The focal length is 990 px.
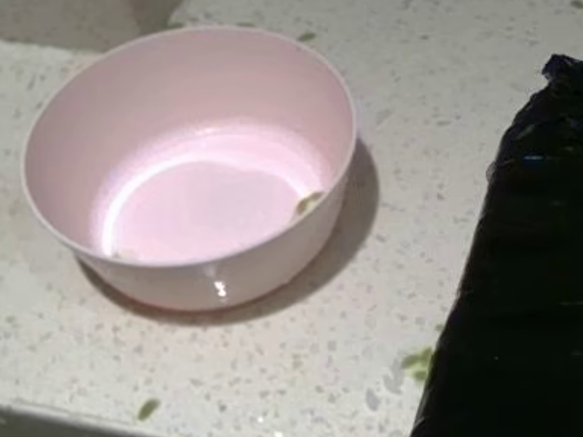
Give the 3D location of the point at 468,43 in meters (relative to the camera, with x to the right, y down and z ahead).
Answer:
(0.083, -0.083, 0.462)

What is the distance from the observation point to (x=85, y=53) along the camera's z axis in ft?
1.58

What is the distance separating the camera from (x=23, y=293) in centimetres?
41.4

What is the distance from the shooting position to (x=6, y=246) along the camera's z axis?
16.84 inches

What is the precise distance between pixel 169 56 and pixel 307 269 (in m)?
0.10

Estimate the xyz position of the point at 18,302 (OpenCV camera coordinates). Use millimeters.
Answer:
(-100, 31, 411)

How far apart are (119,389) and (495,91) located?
200 mm

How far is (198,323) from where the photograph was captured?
39.1cm

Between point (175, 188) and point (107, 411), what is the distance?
9.6 cm

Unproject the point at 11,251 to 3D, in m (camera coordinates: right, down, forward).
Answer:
(-0.107, 0.012, 0.426)

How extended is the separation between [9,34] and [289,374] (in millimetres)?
224

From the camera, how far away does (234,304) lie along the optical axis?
38.5 cm

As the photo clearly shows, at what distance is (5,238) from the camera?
1.410 ft

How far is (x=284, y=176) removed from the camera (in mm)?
422

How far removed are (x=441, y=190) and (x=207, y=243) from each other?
95 millimetres

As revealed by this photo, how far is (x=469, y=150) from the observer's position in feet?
1.37

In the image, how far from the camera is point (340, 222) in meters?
0.41

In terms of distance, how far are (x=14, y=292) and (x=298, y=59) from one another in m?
0.14
